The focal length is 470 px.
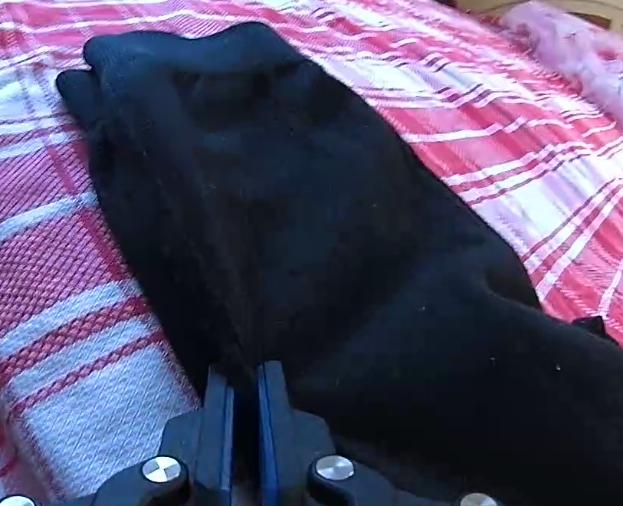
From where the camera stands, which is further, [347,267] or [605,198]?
[605,198]

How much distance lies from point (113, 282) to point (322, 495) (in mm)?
95

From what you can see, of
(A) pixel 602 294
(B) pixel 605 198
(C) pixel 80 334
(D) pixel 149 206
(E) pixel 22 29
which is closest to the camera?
(C) pixel 80 334

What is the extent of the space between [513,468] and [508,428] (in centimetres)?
1.7

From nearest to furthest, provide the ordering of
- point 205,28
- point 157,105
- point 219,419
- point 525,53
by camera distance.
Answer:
point 219,419
point 157,105
point 205,28
point 525,53

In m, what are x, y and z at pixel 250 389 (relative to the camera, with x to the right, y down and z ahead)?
(-0.015, 0.035, 0.117)

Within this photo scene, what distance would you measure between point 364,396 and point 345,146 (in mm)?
109

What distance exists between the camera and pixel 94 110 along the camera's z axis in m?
0.178

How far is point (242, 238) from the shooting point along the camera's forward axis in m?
0.151

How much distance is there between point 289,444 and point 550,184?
0.378 metres

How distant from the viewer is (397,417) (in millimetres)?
135

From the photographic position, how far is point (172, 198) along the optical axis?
142mm

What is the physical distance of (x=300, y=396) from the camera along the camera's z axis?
129 mm

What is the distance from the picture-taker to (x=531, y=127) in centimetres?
47.2

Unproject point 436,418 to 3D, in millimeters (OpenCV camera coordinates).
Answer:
(40, 51, 137)

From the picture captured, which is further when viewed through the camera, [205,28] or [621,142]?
[621,142]

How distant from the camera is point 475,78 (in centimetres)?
52.3

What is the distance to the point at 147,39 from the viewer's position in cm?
21.3

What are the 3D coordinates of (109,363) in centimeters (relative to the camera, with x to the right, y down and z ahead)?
(-5.6, 3.1, 12.1)

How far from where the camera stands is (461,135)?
0.363m

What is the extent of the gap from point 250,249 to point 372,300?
1.70 inches

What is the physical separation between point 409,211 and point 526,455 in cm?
10.4

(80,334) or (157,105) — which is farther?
(157,105)
